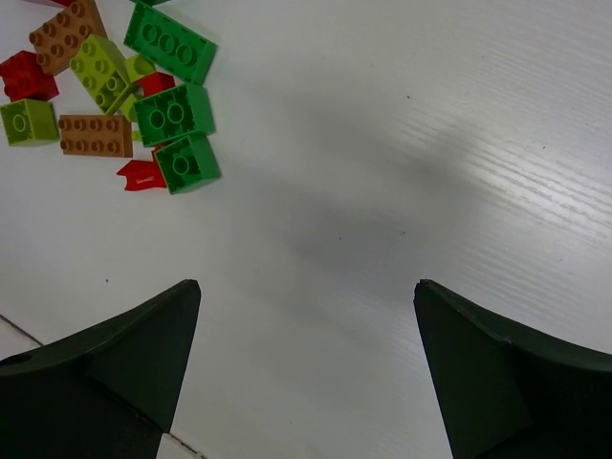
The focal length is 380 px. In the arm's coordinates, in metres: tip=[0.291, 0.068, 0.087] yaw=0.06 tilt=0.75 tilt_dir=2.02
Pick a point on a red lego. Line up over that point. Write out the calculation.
Red lego: pixel (158, 81)
Spot straight below the gripper: (361, 241)
Error right in the image: about -0.138 m
Error up in the image: about 0.106 m
Image right, in the arm's axes = (cos(yaw), sin(yaw)) = (cos(0.06), sin(0.06)) = (0.998, 0.060)
Image up, in the arm's axes = (-sin(yaw), cos(yaw)) = (-0.060, 0.998)
Move = error right * image right + error up * image up = -0.138 * (0.998, 0.060) + 0.106 * (-0.060, 0.998) = (-0.144, 0.098) m
Target = tip + move = (0.291, 0.068) + (-0.144, 0.098) = (0.147, 0.166) m
Length of the move = sqrt((-0.144)^2 + 0.098^2) = 0.174 m
Already lined up (within 0.02 m)? 0.174 >= 0.02, so no
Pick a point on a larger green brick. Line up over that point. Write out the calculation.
Larger green brick: pixel (156, 35)
Spot straight below the gripper: (361, 241)
Error right in the image: about -0.139 m
Error up in the image: about 0.137 m
Image right, in the arm's axes = (cos(yaw), sin(yaw)) = (cos(0.06), sin(0.06)) = (0.998, 0.060)
Image up, in the arm's axes = (-sin(yaw), cos(yaw)) = (-0.060, 0.998)
Move = error right * image right + error up * image up = -0.139 * (0.998, 0.060) + 0.137 * (-0.060, 0.998) = (-0.147, 0.128) m
Target = tip + move = (0.291, 0.068) + (-0.147, 0.128) = (0.144, 0.196) m
Length of the move = sqrt((-0.147)^2 + 0.128^2) = 0.195 m
Already lined up (within 0.02 m)? 0.195 >= 0.02, so no
